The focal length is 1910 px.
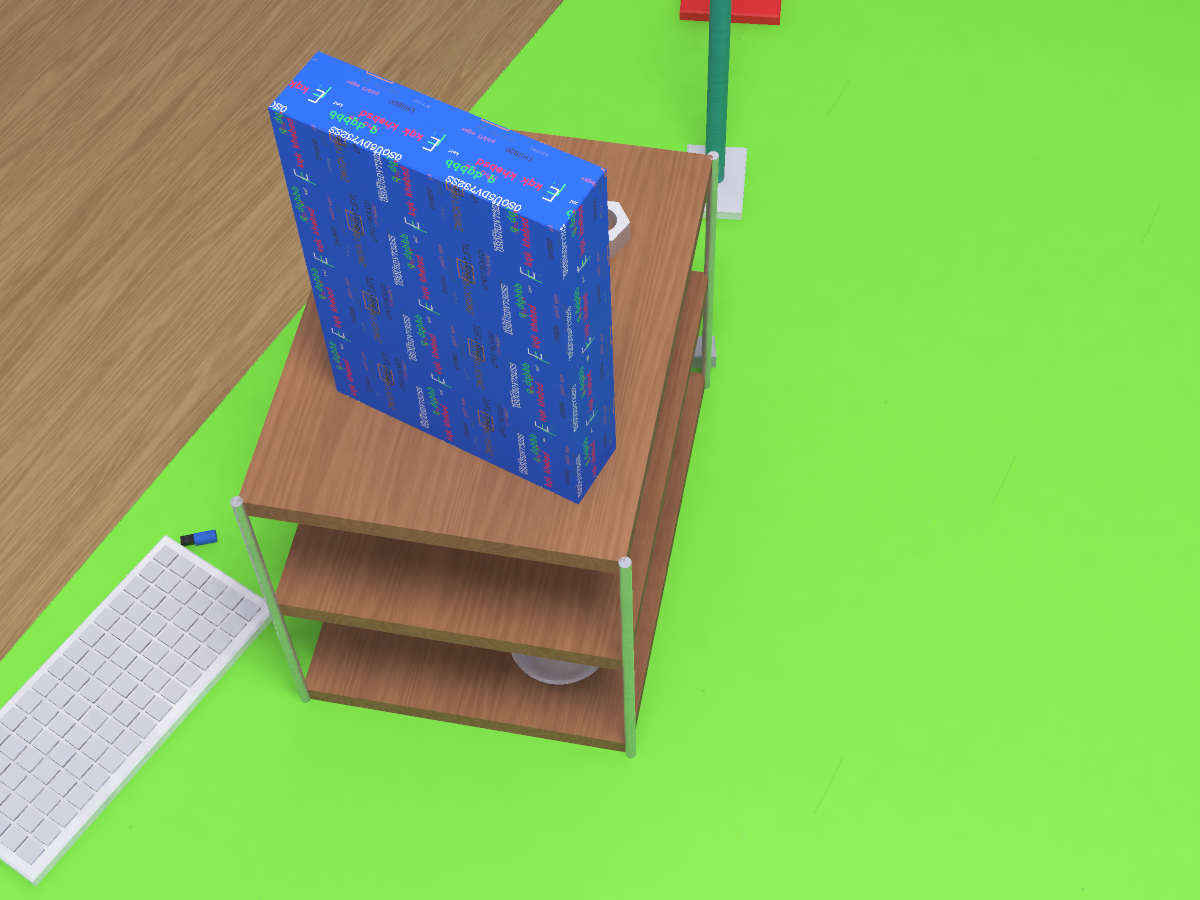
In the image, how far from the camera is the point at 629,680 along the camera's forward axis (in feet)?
4.802

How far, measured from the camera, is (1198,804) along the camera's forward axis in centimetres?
154.8

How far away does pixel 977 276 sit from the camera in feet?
6.072

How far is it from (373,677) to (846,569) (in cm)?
42.1

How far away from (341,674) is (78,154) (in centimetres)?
153.2

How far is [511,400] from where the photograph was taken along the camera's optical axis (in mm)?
1282

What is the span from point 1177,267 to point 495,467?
818 mm

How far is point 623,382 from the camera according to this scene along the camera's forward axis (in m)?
1.405

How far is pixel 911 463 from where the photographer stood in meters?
1.735

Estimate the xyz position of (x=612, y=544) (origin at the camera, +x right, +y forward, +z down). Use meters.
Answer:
(0.009, 1.330, 0.066)

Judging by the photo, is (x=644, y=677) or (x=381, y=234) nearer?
(x=381, y=234)

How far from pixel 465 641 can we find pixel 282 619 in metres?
0.149

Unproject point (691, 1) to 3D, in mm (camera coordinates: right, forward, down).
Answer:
(98, 2046, -479)

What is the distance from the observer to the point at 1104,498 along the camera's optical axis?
1.709 metres

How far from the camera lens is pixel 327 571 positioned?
1.496 m

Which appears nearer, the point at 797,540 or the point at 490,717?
the point at 490,717

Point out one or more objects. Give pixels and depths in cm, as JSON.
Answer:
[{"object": "keyboard", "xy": [115, 698], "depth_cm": 160.7}]

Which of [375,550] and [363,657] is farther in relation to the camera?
[363,657]
